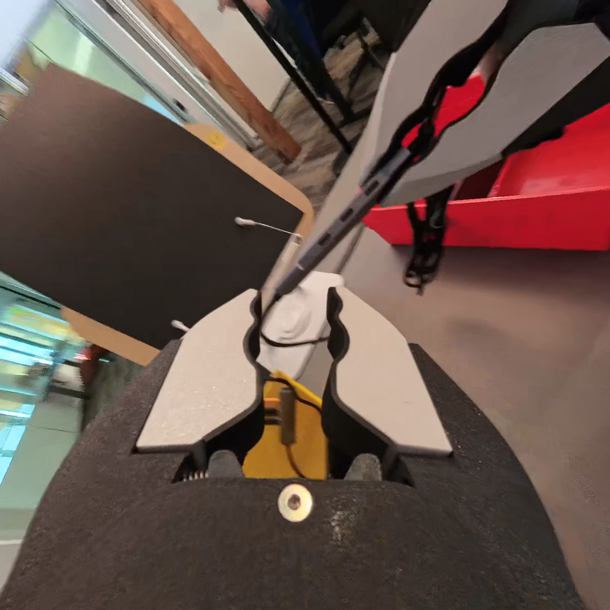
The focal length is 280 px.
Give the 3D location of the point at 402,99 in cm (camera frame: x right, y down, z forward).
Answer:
(4.5, -9.4, 13.0)

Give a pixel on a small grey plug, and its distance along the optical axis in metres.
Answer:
[287,418], 0.353 metres

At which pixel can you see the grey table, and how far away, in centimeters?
(503, 336), 30.7 centimeters

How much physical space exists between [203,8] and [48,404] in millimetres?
6422

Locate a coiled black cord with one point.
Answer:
(423,254)

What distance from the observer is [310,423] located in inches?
16.38

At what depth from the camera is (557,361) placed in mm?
267

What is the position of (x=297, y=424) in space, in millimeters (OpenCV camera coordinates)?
(-12, 186, 424)

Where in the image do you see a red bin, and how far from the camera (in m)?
[503, 215], 0.293 m

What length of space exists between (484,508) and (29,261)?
0.497m

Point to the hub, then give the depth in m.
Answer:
(332, 226), 0.156 m

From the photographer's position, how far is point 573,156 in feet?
1.143

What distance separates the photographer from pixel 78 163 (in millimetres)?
370

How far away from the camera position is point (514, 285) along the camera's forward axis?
32.5 cm

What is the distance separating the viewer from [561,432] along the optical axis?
0.243m

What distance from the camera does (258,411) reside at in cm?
7.0

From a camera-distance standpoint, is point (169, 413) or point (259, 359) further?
point (259, 359)

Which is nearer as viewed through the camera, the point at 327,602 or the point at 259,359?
the point at 327,602

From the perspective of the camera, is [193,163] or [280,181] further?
[280,181]

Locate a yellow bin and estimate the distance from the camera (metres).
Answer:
(282,454), 0.400 metres

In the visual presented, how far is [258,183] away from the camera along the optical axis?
0.420 metres

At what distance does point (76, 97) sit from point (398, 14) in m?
1.223

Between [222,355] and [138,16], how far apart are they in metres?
5.250
